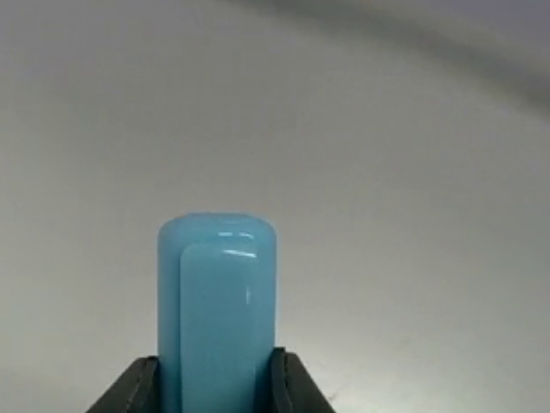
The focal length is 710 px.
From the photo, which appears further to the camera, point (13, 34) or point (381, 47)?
point (381, 47)

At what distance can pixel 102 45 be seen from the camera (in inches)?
14.80

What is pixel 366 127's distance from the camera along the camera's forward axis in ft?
1.264

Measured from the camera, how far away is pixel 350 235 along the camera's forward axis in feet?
1.175

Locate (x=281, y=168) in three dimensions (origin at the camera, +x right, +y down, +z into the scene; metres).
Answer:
(0.003, -0.019, 0.366)

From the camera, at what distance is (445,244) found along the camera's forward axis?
0.366m

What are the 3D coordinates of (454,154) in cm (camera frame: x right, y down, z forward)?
(9.6, -2.7, 38.9)

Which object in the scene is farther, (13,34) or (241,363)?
(13,34)

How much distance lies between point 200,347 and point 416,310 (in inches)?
9.02

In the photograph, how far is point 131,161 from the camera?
0.352 metres

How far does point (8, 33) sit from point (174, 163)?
0.365ft

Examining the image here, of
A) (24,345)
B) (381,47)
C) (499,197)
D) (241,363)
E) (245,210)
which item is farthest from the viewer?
(381,47)

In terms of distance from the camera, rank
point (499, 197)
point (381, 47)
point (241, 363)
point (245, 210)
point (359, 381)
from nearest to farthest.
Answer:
point (241, 363), point (359, 381), point (245, 210), point (499, 197), point (381, 47)

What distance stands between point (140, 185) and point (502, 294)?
0.625ft

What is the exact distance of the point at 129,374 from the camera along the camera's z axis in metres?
0.128

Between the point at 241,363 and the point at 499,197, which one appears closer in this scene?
the point at 241,363

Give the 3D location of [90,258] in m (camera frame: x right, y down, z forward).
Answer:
(-0.087, 0.025, 0.329)

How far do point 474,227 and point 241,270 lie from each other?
0.259 meters

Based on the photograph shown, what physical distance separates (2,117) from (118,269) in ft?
0.320

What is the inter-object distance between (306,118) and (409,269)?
9.6 cm

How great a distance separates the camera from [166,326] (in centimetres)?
13.9

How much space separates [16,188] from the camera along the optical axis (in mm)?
336

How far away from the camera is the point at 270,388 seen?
0.136 meters
